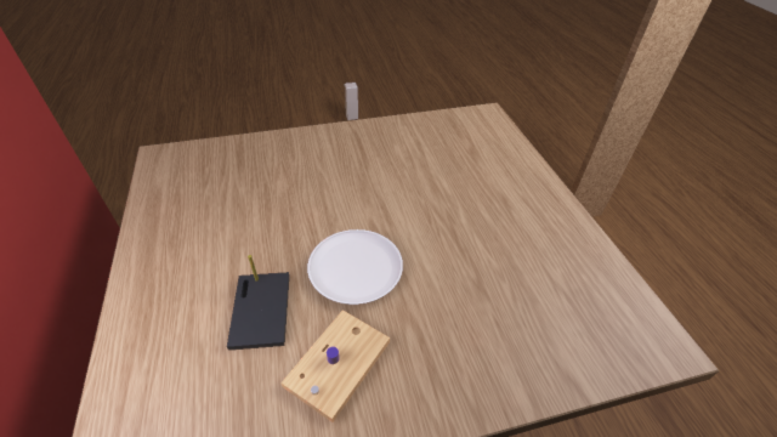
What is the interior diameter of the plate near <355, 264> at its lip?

147 millimetres

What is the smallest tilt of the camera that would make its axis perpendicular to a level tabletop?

45 deg

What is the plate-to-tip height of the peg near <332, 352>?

18 millimetres

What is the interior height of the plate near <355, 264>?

9 millimetres

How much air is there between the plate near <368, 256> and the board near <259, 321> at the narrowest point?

30 millimetres

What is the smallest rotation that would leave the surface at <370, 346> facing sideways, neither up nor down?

90 deg

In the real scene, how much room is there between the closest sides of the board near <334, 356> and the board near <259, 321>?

38 millimetres

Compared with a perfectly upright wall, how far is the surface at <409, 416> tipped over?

90 deg

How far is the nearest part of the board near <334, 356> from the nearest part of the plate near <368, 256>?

12 millimetres

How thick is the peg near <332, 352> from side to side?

16 millimetres

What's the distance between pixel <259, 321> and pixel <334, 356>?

133 millimetres

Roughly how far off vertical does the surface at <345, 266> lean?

90 deg

